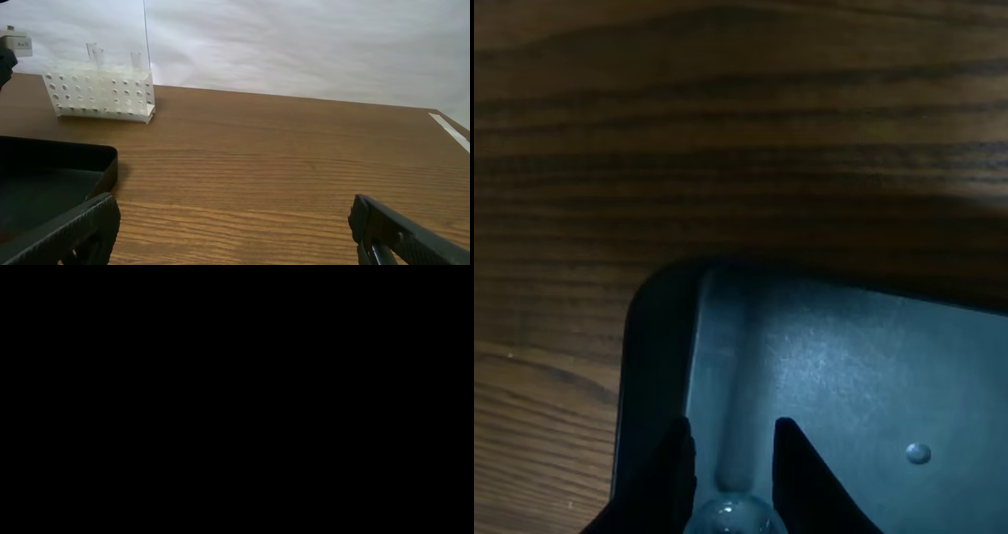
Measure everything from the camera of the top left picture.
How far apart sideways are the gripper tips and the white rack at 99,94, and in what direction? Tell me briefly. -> For the white rack at 99,94: 26.7 cm to the left.
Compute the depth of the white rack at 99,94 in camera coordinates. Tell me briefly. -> Estimated at 43.2 cm.
